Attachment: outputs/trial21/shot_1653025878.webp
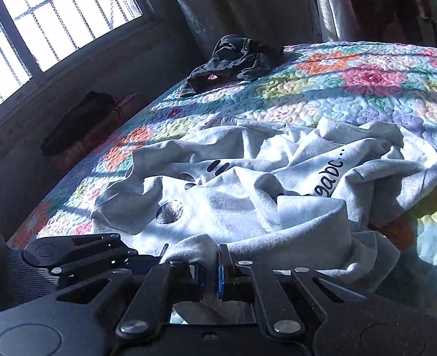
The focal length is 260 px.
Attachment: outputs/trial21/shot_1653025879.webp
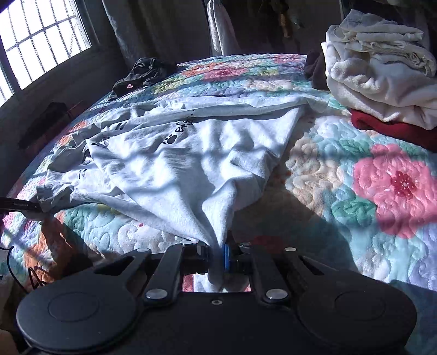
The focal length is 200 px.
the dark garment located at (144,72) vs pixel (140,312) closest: pixel (140,312)
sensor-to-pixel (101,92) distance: 44.8 in
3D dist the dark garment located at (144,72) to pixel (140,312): 39.3 in
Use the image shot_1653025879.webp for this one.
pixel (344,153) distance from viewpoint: 10.2 in
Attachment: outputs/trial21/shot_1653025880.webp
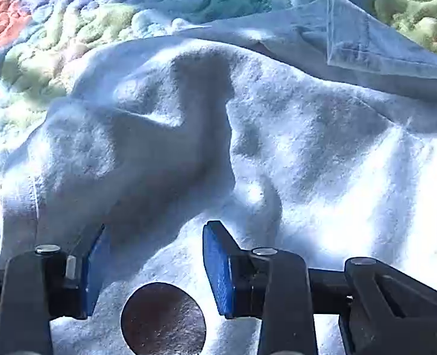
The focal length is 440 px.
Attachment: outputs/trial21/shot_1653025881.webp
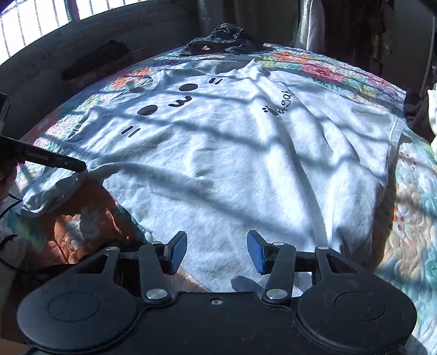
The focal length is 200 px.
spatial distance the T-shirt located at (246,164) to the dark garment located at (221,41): 27.6 in
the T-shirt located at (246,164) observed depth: 10.3 in
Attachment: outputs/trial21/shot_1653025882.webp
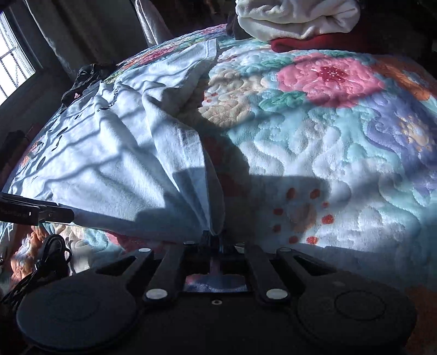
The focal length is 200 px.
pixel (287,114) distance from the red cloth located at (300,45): 8.6 in
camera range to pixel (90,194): 8.4 in
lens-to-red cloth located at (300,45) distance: 11.1 in
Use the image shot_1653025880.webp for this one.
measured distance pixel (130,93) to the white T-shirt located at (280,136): 3.5 in
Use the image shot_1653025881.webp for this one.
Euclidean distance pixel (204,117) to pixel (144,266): 12.1 in
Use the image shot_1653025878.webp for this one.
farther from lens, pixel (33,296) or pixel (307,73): pixel (307,73)
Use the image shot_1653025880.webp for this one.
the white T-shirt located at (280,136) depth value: 9.9 in
